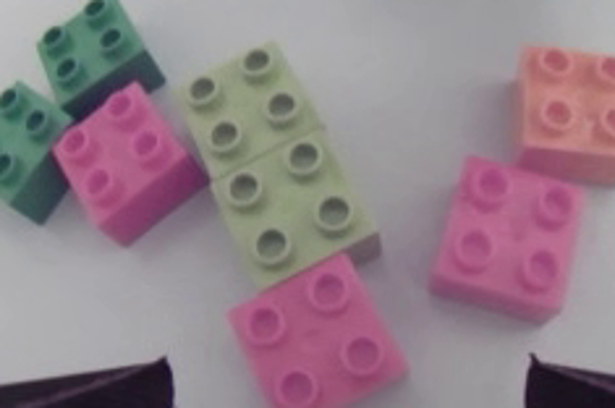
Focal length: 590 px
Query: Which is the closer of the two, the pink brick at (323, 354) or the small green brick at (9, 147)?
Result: pink brick
